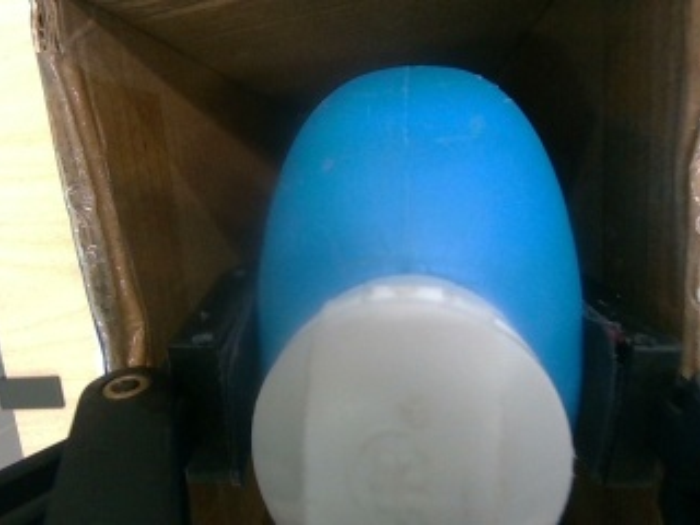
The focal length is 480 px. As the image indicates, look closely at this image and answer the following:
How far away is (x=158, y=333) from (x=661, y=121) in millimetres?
86

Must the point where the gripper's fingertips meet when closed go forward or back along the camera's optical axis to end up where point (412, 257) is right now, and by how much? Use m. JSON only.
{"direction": "back", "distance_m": 0.044}

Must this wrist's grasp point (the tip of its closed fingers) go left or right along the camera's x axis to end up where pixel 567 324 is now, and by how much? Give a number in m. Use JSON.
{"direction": "right", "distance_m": 0.024}

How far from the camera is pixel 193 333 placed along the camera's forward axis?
72 mm

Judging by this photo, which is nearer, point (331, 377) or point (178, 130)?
point (331, 377)

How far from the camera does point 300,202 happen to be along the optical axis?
7.8 centimetres

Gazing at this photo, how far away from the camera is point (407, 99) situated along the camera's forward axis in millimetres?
78

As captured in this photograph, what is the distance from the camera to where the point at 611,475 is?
0.07 meters

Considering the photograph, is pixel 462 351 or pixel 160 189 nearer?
pixel 462 351

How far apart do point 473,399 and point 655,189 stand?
0.04m

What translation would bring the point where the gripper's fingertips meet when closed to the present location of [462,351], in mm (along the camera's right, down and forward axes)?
(3, 3, -56)

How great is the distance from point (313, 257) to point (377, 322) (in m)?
0.02

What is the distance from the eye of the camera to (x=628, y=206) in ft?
0.26

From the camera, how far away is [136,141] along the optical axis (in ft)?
0.26

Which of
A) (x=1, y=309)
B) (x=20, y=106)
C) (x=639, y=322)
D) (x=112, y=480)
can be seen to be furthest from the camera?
(x=1, y=309)

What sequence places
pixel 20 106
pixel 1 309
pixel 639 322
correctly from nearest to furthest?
pixel 639 322 < pixel 20 106 < pixel 1 309

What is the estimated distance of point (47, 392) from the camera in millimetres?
302

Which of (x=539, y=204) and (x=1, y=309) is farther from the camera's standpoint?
(x=1, y=309)

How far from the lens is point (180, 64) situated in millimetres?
92

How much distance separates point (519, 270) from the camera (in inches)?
2.81

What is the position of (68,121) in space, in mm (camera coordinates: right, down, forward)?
(-46, -23, 78)

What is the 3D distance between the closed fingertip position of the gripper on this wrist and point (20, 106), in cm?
26.9

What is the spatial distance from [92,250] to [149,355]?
20 mm

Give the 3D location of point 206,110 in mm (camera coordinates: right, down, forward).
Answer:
(-31, -33, 102)

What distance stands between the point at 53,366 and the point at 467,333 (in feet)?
1.05

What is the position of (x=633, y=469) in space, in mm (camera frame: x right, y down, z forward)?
(44, 32, 73)
